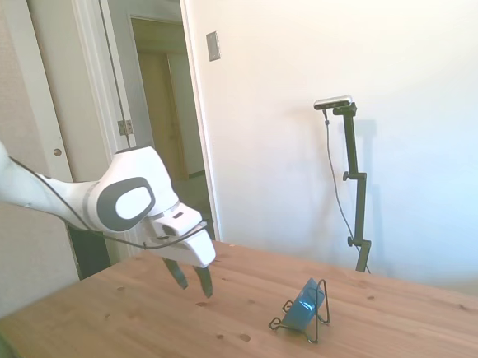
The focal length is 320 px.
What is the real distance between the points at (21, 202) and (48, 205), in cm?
4.4
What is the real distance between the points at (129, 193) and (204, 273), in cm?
24.0
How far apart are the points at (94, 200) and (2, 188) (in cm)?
12.8
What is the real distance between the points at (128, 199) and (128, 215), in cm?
2.7
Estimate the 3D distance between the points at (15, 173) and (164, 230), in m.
0.26
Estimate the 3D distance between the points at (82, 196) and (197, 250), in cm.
22.8
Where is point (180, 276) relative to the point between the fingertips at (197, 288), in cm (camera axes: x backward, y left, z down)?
-1.7, 4.0, -2.4
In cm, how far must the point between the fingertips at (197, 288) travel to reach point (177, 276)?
5.3
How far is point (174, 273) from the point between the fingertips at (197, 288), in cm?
6.4
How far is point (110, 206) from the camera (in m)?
0.53
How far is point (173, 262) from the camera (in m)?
0.74
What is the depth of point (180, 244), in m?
0.65
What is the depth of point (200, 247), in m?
0.62
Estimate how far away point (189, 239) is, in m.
0.61
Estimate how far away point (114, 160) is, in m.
0.59
